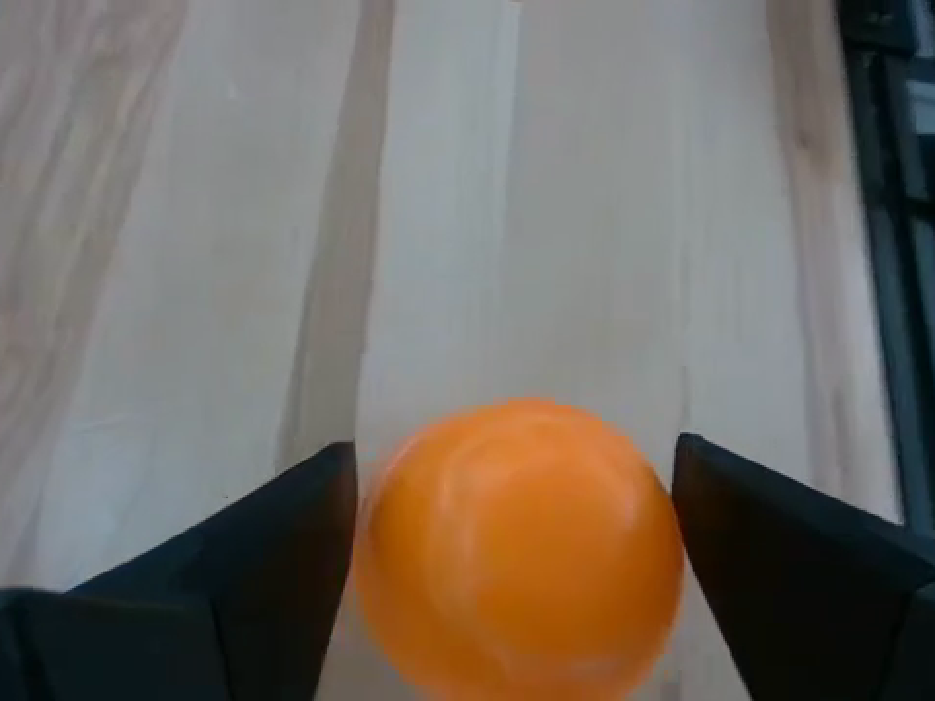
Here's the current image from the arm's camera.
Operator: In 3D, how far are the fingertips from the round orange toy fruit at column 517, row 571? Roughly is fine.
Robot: 2 centimetres
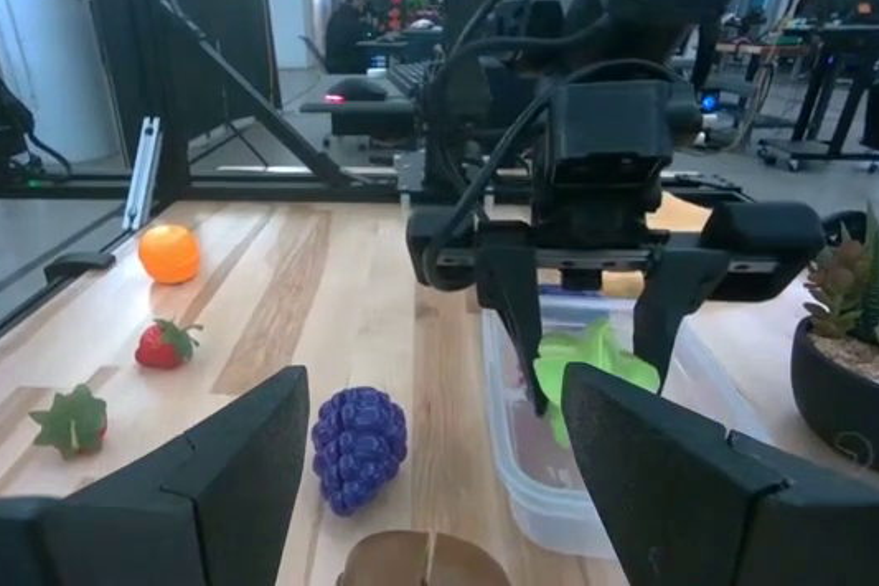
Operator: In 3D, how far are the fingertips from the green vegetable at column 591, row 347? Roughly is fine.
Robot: 14 centimetres
